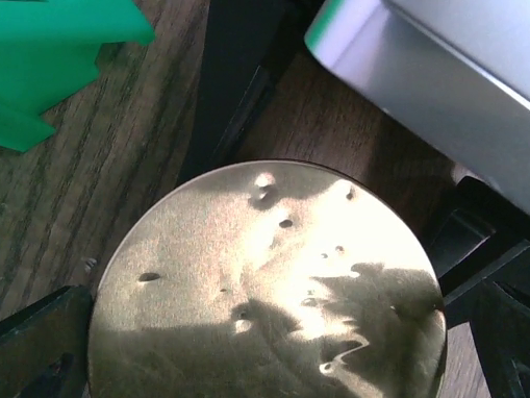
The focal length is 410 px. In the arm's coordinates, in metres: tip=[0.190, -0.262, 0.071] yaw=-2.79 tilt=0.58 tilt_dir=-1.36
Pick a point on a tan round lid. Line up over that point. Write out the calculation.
Tan round lid: at (270, 287)
Where the gripper would land: (284, 308)
Offset right in the image ≈ -0.004 m
Offset up in the image ≈ 0.006 m
Image right, in the arm's axes = (cos(yaw), sin(yaw)) = (cos(-2.79), sin(-2.79)) = (-0.939, -0.344)
Image up, in the arm's axes = (-sin(yaw), cos(yaw)) = (0.344, -0.939)
Move = offset right × image right + offset up × image up = -0.004 × (-0.939, -0.344) + 0.006 × (0.344, -0.939) = (0.006, -0.004) m
New position = tip + move = (0.190, -0.262) + (0.006, -0.004) = (0.196, -0.266) m
Distance to move = √(0.006² + (-0.004)²) = 0.007 m
Lined up before the move (within 0.02 m)? 0.007 < 0.02, so yes
